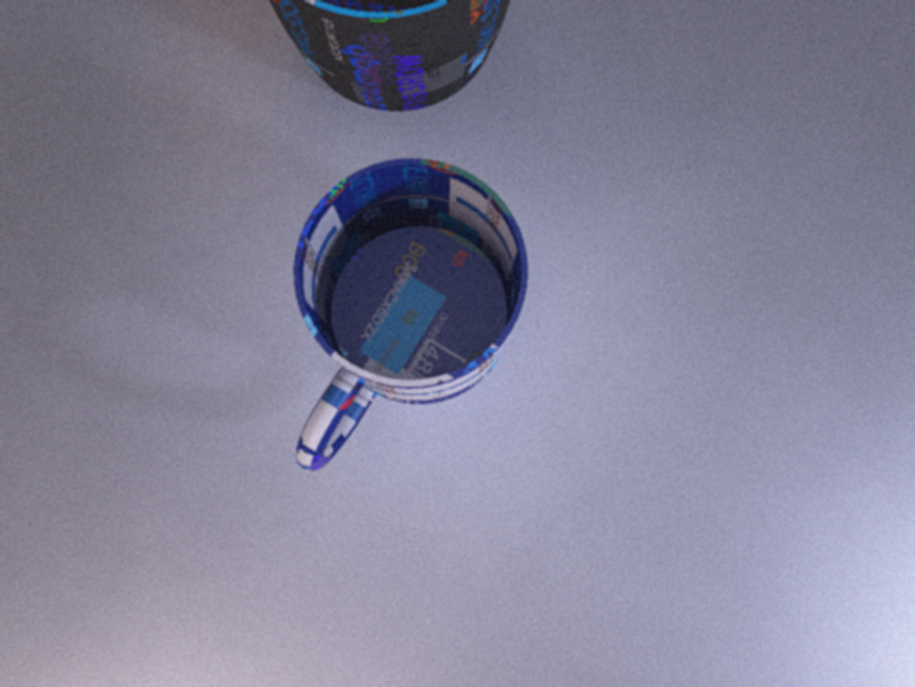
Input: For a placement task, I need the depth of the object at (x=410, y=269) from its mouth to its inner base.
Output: 67 millimeters
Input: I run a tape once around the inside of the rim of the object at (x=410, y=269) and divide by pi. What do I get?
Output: 74 millimeters
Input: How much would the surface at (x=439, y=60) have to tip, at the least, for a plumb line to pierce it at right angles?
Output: 86 deg
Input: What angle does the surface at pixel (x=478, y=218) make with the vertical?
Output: 1 deg
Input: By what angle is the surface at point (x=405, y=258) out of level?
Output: 0 deg
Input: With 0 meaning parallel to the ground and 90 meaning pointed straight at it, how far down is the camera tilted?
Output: 80 deg
